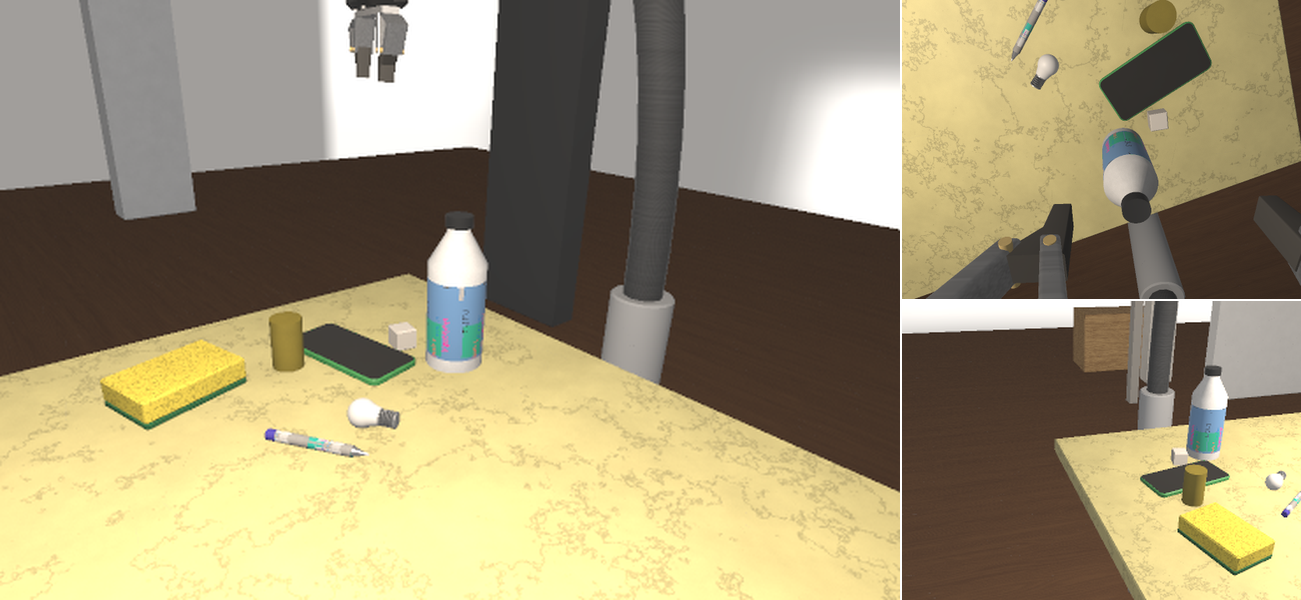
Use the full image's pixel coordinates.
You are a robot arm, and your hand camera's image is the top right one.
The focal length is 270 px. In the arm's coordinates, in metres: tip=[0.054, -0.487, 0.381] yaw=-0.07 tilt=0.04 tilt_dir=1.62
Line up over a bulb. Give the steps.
Bulb: pixel (1045, 70)
Where the gripper would land: (1117, 89)
Gap right in the picture ≈ -0.098 m
Gap up in the picture ≈ 0.032 m
Picture right, in the arm's axes = (cos(yaw), sin(yaw)) = (cos(-0.07), sin(-0.07)) = (0.998, -0.070)
Picture up, in the arm's axes = (-sin(yaw), cos(yaw)) = (0.070, 0.998)
Move = gap right * picture right + gap up * picture up = -0.098 * (0.998, -0.070) + 0.032 * (0.070, 0.998) = (-0.096, 0.039) m
Goal = tip + move = (0.054, -0.487) + (-0.096, 0.039) = (-0.042, -0.448) m
Distance to move = sqrt((-0.096)^2 + 0.039^2) = 0.104 m
Lined up to begin with (within 0.02 m)? 0.104 >= 0.02, so no
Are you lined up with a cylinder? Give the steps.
Cylinder: pixel (1158, 17)
Where the gripper would land: (1117, 89)
Gap right in the picture ≈ 0.045 m
Gap up in the picture ≈ 0.088 m
Picture right, in the arm's axes = (cos(yaw), sin(yaw)) = (cos(-0.07), sin(-0.07)) = (0.998, -0.070)
Picture up, in the arm's axes = (-sin(yaw), cos(yaw)) = (0.070, 0.998)
Move = gap right * picture right + gap up * picture up = 0.045 * (0.998, -0.070) + 0.088 * (0.070, 0.998) = (0.051, 0.085) m
Goal = tip + move = (0.054, -0.487) + (0.051, 0.085) = (0.105, -0.402) m
Distance to move = sqrt(0.051^2 + 0.085^2) = 0.099 m
Lined up (within 0.02 m)? 0.099 >= 0.02, so no
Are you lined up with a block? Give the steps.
Block: pixel (1157, 119)
Where the gripper would land: (1117, 89)
Gap right in the picture ≈ 0.055 m
Gap up in the picture ≈ -0.043 m
Picture right, in the arm's axes = (cos(yaw), sin(yaw)) = (cos(-0.07), sin(-0.07)) = (0.998, -0.070)
Picture up, in the arm's axes = (-sin(yaw), cos(yaw)) = (0.070, 0.998)
Move = gap right * picture right + gap up * picture up = 0.055 * (0.998, -0.070) + (-0.043) * (0.070, 0.998) = (0.052, -0.047) m
Goal = tip + move = (0.054, -0.487) + (0.052, -0.047) = (0.106, -0.534) m
Distance to move = sqrt(0.052^2 + (-0.047)^2) = 0.070 m
Lined up (within 0.02 m)? 0.070 >= 0.02, so no
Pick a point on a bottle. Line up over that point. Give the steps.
Bottle: pixel (1129, 174)
Where the gripper would land: (1117, 89)
Gap right in the picture ≈ 0.002 m
Gap up in the picture ≈ -0.071 m
Picture right, in the arm's axes = (cos(yaw), sin(yaw)) = (cos(-0.07), sin(-0.07)) = (0.998, -0.070)
Picture up, in the arm's axes = (-sin(yaw), cos(yaw)) = (0.070, 0.998)
Move = gap right * picture right + gap up * picture up = 0.002 * (0.998, -0.070) + (-0.071) * (0.070, 0.998) = (-0.003, -0.071) m
Goal = tip + move = (0.054, -0.487) + (-0.003, -0.071) = (0.051, -0.558) m
Distance to move = sqrt((-0.003)^2 + (-0.071)^2) = 0.071 m
Lined up to begin with (within 0.02 m)? 0.071 >= 0.02, so no
